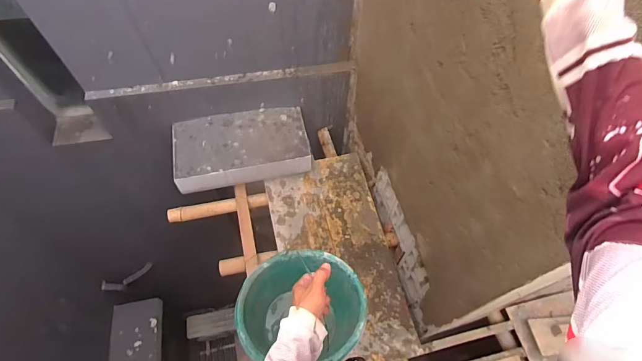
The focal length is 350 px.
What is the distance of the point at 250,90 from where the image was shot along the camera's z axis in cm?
164.2

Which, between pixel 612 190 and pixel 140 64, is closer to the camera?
pixel 612 190

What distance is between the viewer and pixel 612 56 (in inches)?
12.50

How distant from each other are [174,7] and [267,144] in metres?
0.635

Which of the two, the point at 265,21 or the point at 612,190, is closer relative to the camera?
the point at 612,190

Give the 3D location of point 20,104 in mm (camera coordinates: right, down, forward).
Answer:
(-1227, -309, 1528)

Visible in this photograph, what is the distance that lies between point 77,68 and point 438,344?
5.893 feet

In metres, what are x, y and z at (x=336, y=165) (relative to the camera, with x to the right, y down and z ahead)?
(0.082, -0.074, 1.801)

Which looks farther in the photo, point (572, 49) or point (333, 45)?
point (333, 45)

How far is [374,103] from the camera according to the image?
153.5 centimetres

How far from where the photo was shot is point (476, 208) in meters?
0.896

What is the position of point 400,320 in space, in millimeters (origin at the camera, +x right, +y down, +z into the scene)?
(332, 581, 1438)

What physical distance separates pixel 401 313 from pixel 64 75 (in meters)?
1.781

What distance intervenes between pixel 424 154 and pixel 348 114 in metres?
0.778

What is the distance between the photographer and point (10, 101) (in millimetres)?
1491

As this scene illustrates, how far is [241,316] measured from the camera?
73.8cm

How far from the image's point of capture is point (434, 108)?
101.8 centimetres

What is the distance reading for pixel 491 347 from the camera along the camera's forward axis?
1607 mm

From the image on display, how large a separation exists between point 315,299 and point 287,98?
128.7 cm

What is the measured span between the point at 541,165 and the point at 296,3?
110.5 centimetres

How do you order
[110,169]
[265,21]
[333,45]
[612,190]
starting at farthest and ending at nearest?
[110,169] → [333,45] → [265,21] → [612,190]

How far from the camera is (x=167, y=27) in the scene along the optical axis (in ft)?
4.398

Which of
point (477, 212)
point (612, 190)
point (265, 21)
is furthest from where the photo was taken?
point (265, 21)
